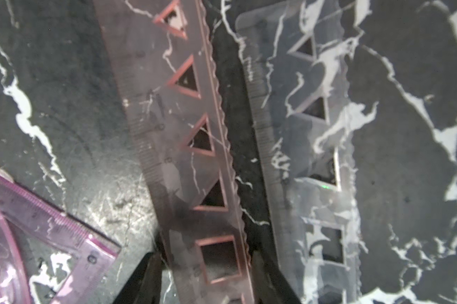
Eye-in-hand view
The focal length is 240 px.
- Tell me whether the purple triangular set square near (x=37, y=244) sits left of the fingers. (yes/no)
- yes
